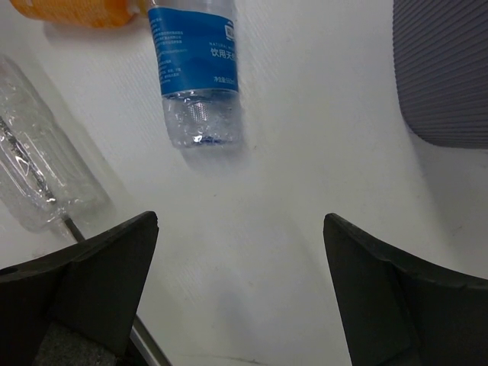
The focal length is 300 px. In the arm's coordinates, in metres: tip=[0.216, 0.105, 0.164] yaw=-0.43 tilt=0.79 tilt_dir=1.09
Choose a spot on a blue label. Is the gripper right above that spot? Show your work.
Blue label: at (194, 41)
Spot straight below the gripper: (237, 187)
Error right in the image ~ -0.034 m
Error up in the image ~ 0.121 m
Image right, in the arm's axes = (cos(yaw), sin(yaw)) = (cos(-0.43), sin(-0.43)) = (0.909, -0.417)
Image up, in the arm's axes = (-sin(yaw), cos(yaw)) = (0.417, 0.909)
Move = error right * image right + error up * image up = -0.034 * (0.909, -0.417) + 0.121 * (0.417, 0.909) = (0.020, 0.124) m
Goal = tip + move = (0.216, 0.105) + (0.020, 0.124) = (0.236, 0.229) m
Distance to move = sqrt(0.020**2 + 0.124**2) = 0.126 m
Lined up (within 0.02 m)? 0.126 >= 0.02, so no
